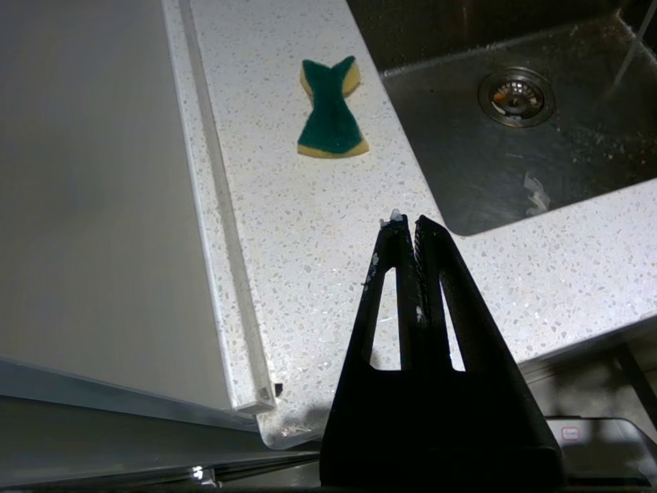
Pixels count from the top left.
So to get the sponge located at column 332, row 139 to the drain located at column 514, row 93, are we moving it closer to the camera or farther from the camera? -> farther
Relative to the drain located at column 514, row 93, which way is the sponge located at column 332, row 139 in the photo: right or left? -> left
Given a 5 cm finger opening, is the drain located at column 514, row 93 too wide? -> yep
